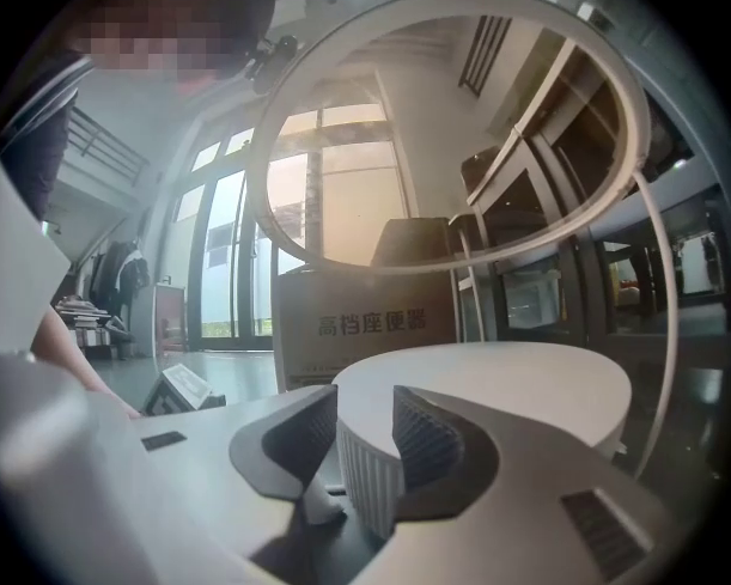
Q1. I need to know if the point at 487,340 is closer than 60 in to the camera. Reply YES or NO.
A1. YES

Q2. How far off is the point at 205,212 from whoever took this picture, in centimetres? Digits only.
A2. 190.0

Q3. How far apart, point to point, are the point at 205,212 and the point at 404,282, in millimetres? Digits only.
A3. 2854

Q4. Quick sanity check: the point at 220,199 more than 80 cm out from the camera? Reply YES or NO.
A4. YES

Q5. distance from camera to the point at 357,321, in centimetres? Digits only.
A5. 65.1

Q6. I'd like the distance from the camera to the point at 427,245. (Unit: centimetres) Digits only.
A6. 69.7

